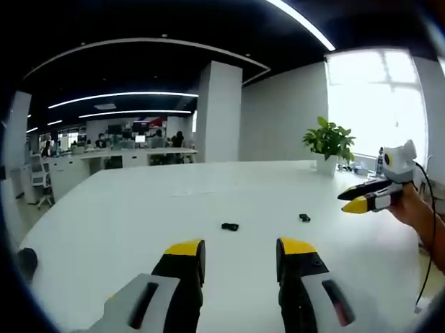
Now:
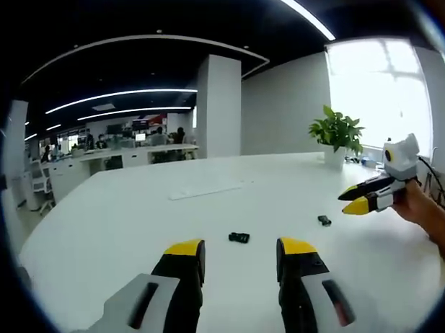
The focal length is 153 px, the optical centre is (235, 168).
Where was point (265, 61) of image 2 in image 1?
[266, 69]
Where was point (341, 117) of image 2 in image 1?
[334, 127]
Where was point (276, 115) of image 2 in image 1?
[274, 123]
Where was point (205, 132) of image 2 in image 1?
[204, 137]
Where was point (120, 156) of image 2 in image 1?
[120, 157]
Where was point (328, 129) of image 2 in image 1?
[321, 138]
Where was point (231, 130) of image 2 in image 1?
[229, 136]
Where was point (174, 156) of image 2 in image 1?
[172, 159]
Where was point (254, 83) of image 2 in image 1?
[254, 91]
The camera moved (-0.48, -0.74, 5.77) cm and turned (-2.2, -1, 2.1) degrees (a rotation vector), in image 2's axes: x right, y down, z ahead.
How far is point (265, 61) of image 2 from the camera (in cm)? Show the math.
Match in image 1: (266, 69)
Lens distortion: too large to triangulate
Depth: about 260.5 cm
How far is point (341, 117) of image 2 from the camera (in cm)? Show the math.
Match in image 1: (334, 127)
Lens distortion: too large to triangulate
Depth: about 72.3 cm
